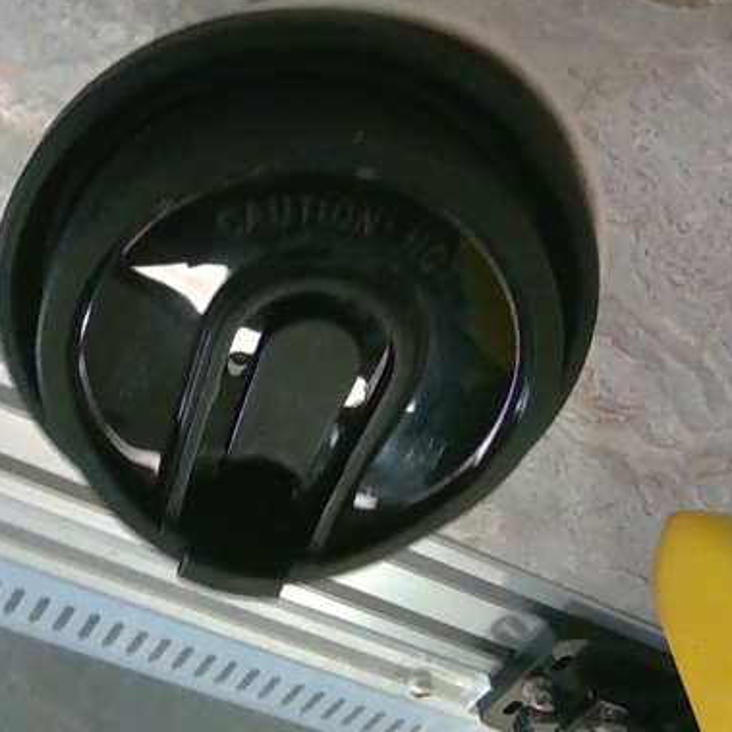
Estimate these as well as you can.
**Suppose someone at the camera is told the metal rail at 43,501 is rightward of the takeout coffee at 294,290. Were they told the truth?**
no

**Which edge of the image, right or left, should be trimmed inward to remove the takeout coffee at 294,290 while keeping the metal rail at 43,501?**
right

